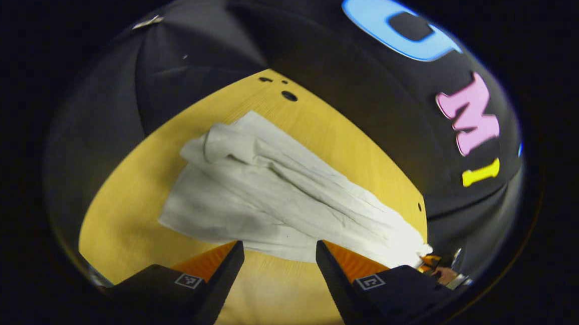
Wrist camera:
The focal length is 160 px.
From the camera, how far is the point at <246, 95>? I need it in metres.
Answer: 0.345
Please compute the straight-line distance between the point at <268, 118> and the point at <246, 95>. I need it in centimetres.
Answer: 9.4
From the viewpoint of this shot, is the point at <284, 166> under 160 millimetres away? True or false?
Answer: False
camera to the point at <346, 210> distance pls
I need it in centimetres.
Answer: 28.7
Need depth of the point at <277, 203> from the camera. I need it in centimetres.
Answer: 22.0
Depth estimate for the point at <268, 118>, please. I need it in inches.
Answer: 13.1
